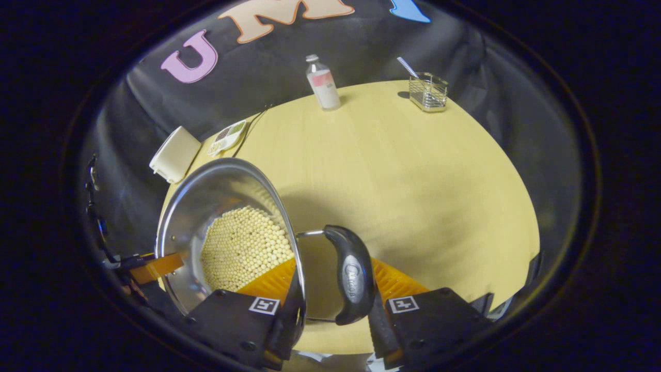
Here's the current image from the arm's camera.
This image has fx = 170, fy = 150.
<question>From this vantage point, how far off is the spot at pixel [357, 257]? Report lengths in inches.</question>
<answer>3.8 in</answer>
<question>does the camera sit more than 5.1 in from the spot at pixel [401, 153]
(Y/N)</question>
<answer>Y</answer>
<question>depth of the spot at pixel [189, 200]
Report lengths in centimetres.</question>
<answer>17.9 cm</answer>
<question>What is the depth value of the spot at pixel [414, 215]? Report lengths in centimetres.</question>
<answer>22.2 cm</answer>
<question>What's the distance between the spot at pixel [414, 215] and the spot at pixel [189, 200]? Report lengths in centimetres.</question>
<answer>33.8 cm</answer>
